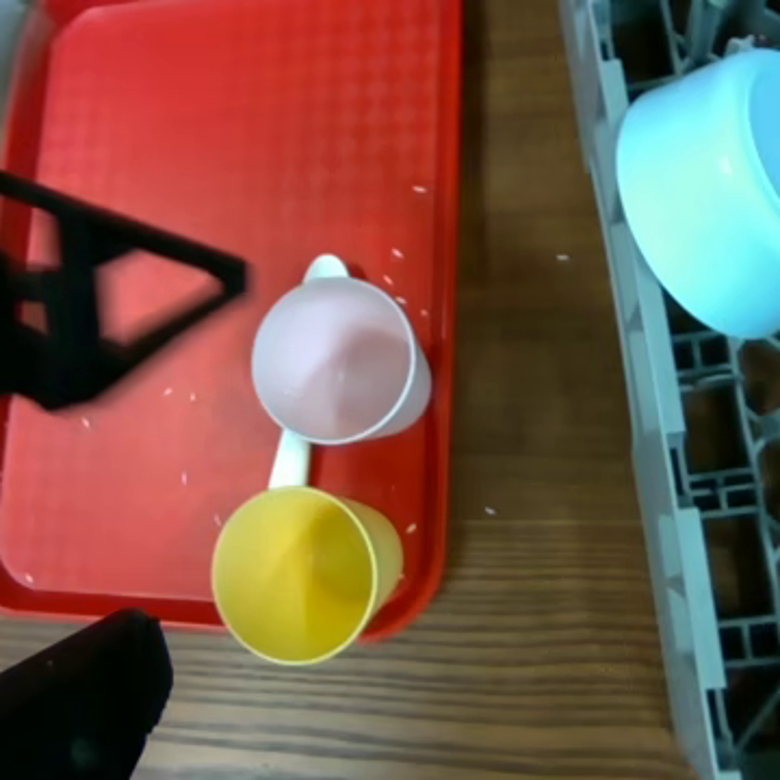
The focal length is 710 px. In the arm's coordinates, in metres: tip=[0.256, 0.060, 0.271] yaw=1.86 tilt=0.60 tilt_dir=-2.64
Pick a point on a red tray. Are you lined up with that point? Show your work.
Red tray: at (248, 120)
Spot straight below the gripper: (556, 537)
Offset right in the image ≈ -0.187 m
Offset up in the image ≈ 0.252 m
Image right, in the arm's axes = (cos(yaw), sin(yaw)) = (cos(1.86), sin(1.86)) = (-0.285, 0.958)
Image up, in the arm's axes = (-sin(yaw), cos(yaw)) = (-0.958, -0.285)
Move = offset right × image right + offset up × image up = -0.187 × (-0.285, 0.958) + 0.252 × (-0.958, -0.285) = (-0.188, -0.251) m
New position = tip + move = (0.256, 0.060) + (-0.188, -0.251) = (0.068, -0.191) m
Length of the move = √((-0.188)² + (-0.251)²) = 0.314 m
Lined up (within 0.02 m)? 0.314 ≥ 0.02, so no
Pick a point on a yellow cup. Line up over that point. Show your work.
Yellow cup: at (308, 549)
Spot straight below the gripper: (556, 537)
Offset right in the image ≈ -0.133 m
Offset up in the image ≈ -0.007 m
Image right, in the arm's axes = (cos(yaw), sin(yaw)) = (cos(1.86), sin(1.86)) = (-0.285, 0.958)
Image up, in the arm's axes = (-sin(yaw), cos(yaw)) = (-0.958, -0.285)
Move = offset right × image right + offset up × image up = -0.133 × (-0.285, 0.958) + (-0.007) × (-0.958, -0.285) = (0.045, -0.125) m
New position = tip + move = (0.256, 0.060) + (0.045, -0.125) = (0.301, -0.065) m
Length of the move = √(0.045² + (-0.125)²) = 0.133 m
Already lined up (within 0.02 m)? 0.133 ≥ 0.02, so no
